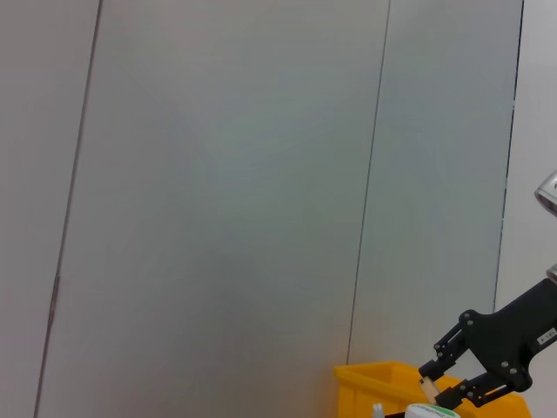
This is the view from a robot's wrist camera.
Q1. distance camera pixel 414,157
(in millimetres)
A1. The depth is 832 mm.

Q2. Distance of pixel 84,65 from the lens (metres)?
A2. About 0.489 m from the camera.

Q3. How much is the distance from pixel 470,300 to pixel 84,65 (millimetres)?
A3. Straight line: 761 mm.

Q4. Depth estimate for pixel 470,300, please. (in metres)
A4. Around 0.956 m.

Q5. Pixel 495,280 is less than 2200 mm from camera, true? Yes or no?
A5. yes

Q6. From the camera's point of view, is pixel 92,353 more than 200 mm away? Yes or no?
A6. yes

